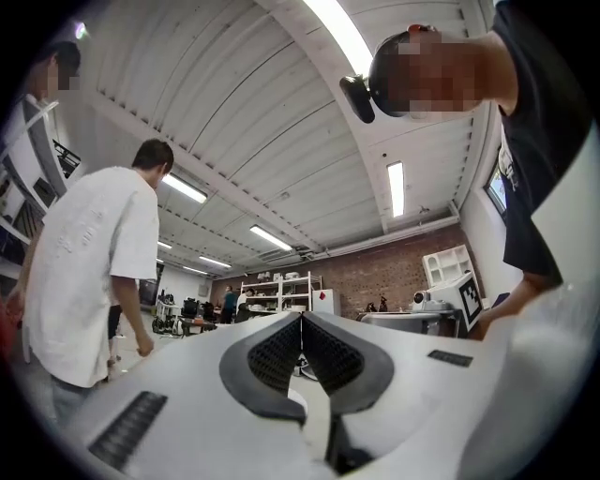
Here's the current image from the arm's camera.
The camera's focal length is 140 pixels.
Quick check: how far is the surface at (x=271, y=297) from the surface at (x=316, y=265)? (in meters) That's roughly 1.710 m.
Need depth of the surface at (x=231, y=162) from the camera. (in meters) Its depth is about 1.809 m.
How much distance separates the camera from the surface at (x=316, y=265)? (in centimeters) Maybe 438.4 cm.
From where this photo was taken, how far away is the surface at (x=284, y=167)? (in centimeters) 194.4 cm, roughly.
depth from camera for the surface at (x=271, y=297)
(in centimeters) It's about 407.8 cm away.
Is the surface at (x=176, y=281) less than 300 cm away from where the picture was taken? No.
